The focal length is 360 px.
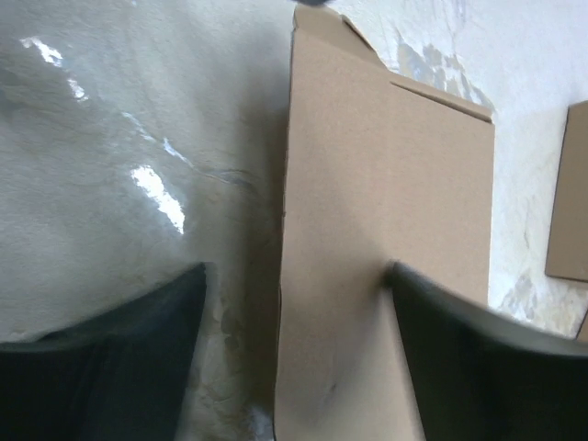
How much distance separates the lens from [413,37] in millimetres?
237

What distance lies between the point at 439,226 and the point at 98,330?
0.464 feet

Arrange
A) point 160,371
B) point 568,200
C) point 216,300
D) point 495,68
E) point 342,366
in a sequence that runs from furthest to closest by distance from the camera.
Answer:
point 568,200, point 495,68, point 216,300, point 342,366, point 160,371

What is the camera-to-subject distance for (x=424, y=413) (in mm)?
102

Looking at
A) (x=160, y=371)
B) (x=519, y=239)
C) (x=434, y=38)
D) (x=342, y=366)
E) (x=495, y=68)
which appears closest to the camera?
(x=160, y=371)

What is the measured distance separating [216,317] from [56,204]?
8.0 centimetres

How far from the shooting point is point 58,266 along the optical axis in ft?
0.44

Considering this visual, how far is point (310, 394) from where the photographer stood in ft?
0.42

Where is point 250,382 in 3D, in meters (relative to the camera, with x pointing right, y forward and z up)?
(-0.025, 0.178, -0.077)

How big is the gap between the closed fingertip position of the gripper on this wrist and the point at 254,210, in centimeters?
4.3

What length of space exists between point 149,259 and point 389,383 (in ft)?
0.36

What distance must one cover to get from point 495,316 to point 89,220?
0.14 m

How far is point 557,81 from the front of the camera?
14.00 inches

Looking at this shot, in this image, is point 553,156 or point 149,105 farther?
point 553,156

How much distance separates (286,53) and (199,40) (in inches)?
1.77

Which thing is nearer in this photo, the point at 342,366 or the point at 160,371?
the point at 160,371

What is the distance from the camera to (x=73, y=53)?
133 millimetres

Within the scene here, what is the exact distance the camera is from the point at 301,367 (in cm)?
12.5

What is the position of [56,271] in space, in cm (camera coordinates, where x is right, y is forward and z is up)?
(-9.1, 13.3, -1.7)

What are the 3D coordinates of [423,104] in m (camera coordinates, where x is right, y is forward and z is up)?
(0.055, 0.162, 0.055)

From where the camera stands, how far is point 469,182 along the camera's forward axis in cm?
18.2

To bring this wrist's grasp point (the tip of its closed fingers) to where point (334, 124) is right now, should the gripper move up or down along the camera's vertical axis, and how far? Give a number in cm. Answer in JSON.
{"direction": "up", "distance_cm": 5.4}

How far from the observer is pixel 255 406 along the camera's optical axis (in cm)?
18.0

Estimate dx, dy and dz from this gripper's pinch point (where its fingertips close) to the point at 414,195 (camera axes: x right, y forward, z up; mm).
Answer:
(51, 7, 31)

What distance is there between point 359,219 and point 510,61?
26.8 cm

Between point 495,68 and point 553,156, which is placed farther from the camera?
point 553,156

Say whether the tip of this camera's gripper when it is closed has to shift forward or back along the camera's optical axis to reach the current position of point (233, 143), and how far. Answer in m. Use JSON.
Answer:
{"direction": "forward", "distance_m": 0.020}
